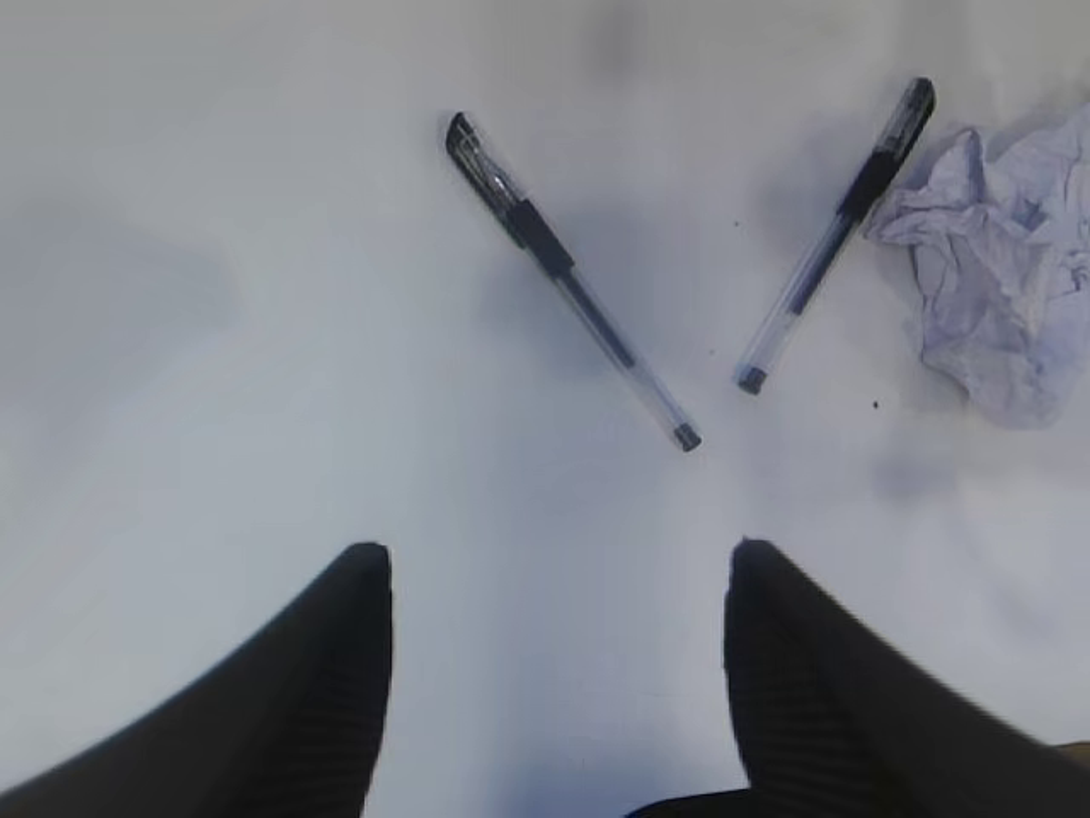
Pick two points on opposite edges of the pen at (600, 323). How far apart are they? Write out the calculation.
True size: about 15.0 cm
Opposite edges: (449, 126), (695, 447)
Size in pixels = sqrt((695 - 449)^2 + (447 - 126)^2) = 404 px
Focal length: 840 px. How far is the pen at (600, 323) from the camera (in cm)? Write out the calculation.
Distance from the camera = focal length * true size / size in pixels = 840 * 15.0 / 404 = 31.2 cm
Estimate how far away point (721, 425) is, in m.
0.328
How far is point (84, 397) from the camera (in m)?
0.280
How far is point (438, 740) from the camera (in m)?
0.301
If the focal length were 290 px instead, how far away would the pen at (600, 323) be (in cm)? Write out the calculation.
Distance from the camera = focal length * true size / size in pixels = 290 * 15.0 / 404 = 10.8 cm
